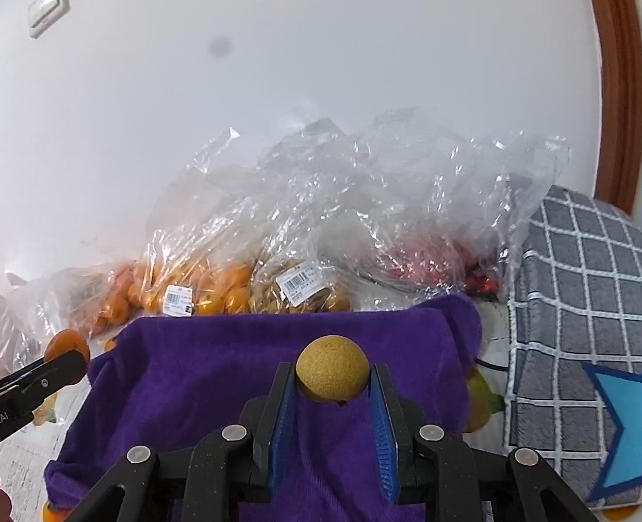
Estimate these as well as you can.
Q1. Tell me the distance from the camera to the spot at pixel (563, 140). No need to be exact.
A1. 26 centimetres.

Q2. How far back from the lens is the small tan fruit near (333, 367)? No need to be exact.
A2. 11 centimetres.

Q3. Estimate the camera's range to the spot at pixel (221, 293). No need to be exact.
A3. 34 centimetres.

